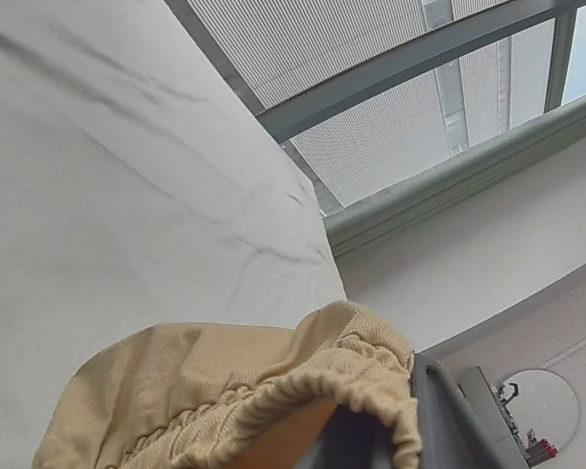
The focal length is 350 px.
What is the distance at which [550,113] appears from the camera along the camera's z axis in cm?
162.5

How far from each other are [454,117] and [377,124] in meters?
0.464

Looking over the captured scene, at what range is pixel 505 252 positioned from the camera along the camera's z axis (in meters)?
1.895

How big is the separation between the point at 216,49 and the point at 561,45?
1.792 meters

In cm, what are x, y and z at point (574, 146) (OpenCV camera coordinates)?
(197.6, -58.7, 186.1)

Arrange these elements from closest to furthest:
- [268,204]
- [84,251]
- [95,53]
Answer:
[84,251]
[95,53]
[268,204]

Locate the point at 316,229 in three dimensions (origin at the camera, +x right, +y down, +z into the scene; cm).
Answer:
(9.6, -1.9, 148.1)

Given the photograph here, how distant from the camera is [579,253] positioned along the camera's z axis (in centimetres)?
165.3

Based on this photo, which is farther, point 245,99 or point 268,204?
point 245,99

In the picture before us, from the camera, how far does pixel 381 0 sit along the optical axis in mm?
1148

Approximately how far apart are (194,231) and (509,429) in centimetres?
227.4

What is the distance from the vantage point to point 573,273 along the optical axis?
1695mm

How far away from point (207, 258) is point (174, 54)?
57.1cm

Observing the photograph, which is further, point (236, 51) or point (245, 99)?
point (245, 99)

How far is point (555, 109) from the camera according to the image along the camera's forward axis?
1617 mm

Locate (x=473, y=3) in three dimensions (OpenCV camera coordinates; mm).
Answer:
(757, -1037, 1178)

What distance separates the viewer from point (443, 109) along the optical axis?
158.2 centimetres

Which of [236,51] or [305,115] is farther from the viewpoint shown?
[305,115]

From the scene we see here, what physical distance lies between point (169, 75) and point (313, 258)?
2.516ft

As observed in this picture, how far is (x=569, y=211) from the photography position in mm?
1763

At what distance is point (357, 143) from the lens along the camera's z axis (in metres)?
1.668

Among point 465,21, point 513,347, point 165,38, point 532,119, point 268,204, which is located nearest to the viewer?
point 165,38

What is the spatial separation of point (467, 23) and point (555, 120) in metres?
0.953
